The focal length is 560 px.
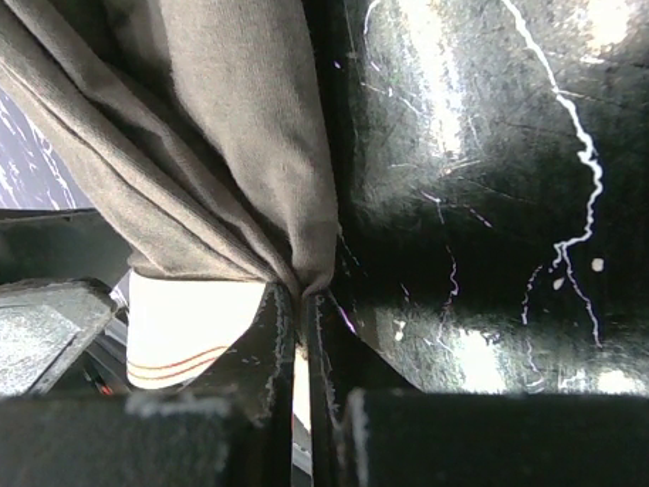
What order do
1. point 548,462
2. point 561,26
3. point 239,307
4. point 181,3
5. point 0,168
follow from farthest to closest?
point 0,168 > point 239,307 > point 181,3 > point 561,26 > point 548,462

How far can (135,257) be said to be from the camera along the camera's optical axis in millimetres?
163

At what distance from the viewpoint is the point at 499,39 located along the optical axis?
8.2 cm

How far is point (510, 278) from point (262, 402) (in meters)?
0.055

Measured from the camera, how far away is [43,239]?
7.85 inches

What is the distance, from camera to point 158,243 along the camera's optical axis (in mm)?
146

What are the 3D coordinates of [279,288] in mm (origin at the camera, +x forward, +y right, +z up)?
(134, -11, -11)

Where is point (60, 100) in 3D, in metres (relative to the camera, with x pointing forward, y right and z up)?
(0.124, -0.061, 0.033)

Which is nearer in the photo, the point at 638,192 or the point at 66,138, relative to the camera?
the point at 638,192

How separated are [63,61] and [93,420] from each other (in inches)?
4.40

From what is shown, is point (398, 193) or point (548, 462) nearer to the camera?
point (548, 462)

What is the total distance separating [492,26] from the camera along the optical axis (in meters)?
0.082

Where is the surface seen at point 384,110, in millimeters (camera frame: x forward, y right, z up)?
(105, 11, 25)

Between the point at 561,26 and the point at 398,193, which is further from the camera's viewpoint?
the point at 398,193

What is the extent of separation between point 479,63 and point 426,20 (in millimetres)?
11

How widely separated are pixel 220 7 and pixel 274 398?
0.069 metres

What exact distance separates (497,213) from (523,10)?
0.115 feet

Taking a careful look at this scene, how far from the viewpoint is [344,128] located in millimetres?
116

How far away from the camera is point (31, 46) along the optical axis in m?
0.121

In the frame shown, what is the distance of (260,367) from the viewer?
0.088m

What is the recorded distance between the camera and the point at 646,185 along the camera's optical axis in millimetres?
78

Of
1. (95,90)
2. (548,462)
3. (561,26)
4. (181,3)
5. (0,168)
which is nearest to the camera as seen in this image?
(548,462)

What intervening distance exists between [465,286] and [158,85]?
8.5 centimetres
